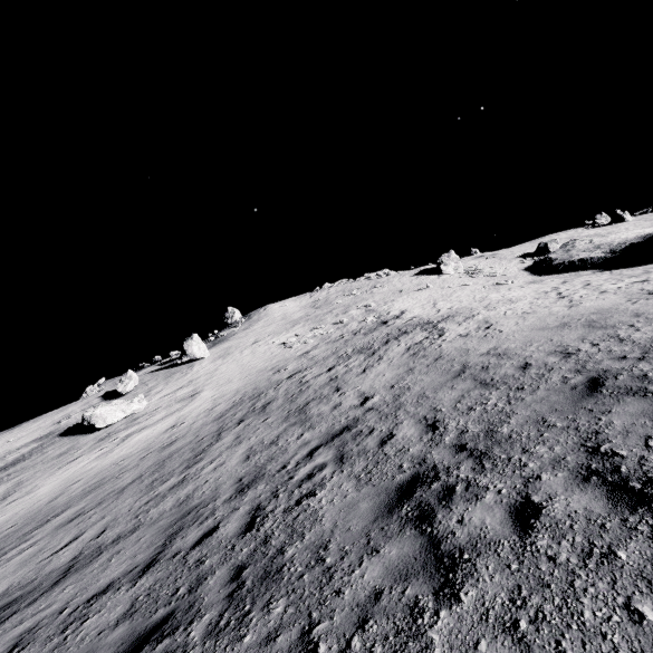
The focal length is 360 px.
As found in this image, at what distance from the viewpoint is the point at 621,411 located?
207 inches

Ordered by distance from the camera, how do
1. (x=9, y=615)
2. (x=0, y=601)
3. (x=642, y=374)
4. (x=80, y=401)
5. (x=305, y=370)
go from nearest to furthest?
(x=642, y=374) → (x=9, y=615) → (x=0, y=601) → (x=305, y=370) → (x=80, y=401)

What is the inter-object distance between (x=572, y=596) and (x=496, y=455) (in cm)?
274

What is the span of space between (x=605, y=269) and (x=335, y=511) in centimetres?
3715

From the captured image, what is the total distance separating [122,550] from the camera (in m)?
7.95

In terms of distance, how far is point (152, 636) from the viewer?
4.62 metres

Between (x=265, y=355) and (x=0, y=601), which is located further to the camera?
(x=265, y=355)

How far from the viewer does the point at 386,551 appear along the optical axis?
170 inches

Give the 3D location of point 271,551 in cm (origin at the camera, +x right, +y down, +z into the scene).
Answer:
(-84, 350, 545)

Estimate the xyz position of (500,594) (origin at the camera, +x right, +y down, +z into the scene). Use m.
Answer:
(1.56, 2.41, 3.11)

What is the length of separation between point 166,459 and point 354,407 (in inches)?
311

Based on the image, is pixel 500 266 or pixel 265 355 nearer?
pixel 265 355

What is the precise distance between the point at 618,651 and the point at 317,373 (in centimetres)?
1576

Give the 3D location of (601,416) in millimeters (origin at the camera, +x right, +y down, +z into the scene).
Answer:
(4192, 1391, 5328)

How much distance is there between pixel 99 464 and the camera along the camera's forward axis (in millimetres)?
16626

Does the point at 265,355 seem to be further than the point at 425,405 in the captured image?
Yes

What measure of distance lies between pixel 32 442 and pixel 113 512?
66.6 feet

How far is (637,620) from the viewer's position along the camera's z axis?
246cm

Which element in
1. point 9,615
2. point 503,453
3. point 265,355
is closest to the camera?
point 503,453

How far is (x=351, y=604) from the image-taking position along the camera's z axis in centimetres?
371

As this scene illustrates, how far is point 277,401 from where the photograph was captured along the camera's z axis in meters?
15.5

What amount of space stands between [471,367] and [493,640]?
8437 millimetres

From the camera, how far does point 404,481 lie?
232 inches
